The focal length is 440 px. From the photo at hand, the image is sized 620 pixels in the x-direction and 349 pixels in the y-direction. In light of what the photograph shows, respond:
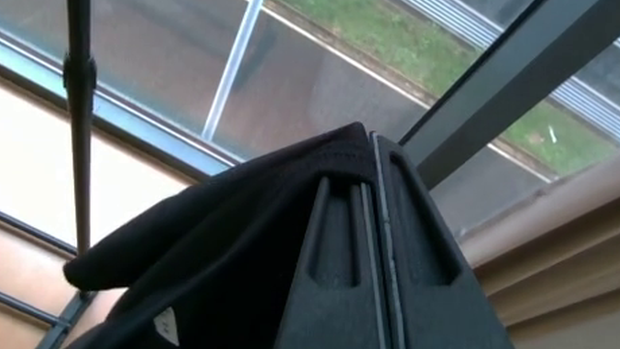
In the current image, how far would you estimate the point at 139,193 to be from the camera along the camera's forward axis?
127.4 cm

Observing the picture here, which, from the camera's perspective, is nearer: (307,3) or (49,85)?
(307,3)

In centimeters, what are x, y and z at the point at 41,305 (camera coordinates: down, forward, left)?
(30.2, 104.7, 61.9)

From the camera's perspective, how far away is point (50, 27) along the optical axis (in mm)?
1198

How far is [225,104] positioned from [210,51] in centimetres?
16.9

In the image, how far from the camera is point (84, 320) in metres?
1.08

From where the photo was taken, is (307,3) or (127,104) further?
(127,104)

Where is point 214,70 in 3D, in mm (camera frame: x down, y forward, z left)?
(-264, 1124, 238)

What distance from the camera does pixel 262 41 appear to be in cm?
101.2

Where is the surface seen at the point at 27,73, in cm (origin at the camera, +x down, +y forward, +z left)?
(-28.5, 126.9, 79.2)

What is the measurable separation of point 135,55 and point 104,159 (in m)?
0.32

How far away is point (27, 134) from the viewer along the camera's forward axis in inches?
48.69

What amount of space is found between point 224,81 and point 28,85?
0.59 meters

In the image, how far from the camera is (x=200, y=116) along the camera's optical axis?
127.7 centimetres

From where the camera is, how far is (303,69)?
1040 mm

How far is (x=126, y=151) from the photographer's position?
1318 mm

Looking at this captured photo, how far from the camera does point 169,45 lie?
110.2 centimetres

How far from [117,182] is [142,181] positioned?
0.06 metres

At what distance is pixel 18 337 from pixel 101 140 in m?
0.55

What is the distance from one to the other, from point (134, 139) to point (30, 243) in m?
0.38
